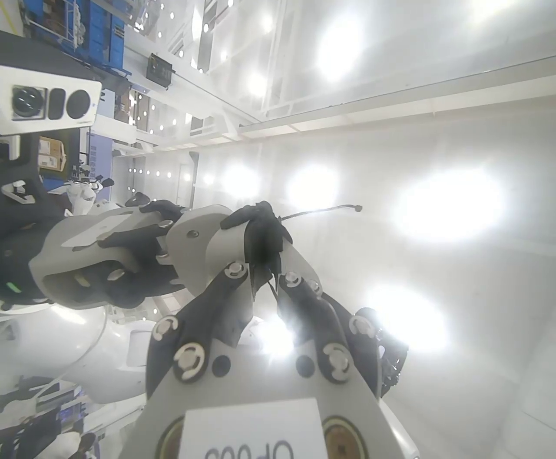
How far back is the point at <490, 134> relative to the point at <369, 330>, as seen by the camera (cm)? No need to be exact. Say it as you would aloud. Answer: Three hundred seventeen centimetres.
